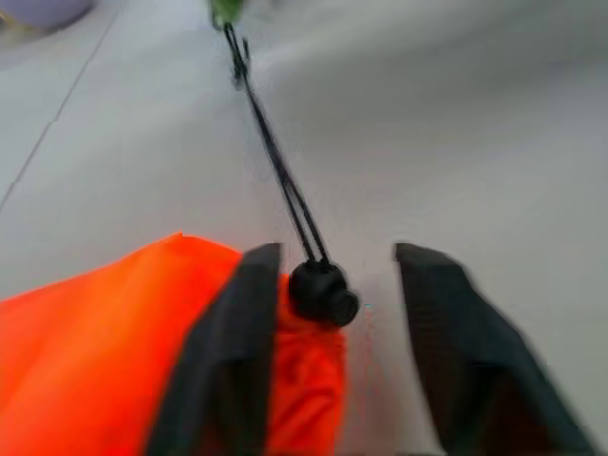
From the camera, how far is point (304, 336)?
105mm

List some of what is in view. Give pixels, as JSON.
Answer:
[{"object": "black cord stopper", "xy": [323, 292]}]

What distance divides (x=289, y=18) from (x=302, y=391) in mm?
277

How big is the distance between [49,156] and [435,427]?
30.7 cm

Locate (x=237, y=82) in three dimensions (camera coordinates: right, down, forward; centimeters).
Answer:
(-4.2, -9.4, 23.9)

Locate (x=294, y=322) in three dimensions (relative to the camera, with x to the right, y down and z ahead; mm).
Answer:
(-3, 26, 105)

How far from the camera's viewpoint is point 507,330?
0.228 feet

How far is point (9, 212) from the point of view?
243 mm

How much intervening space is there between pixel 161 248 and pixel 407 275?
82 mm

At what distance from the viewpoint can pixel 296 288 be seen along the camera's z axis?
3.90 inches

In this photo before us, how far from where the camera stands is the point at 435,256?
0.093 metres

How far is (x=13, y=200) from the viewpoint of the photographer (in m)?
0.251

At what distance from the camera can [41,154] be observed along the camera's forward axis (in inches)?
11.05

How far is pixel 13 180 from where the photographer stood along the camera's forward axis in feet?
0.882
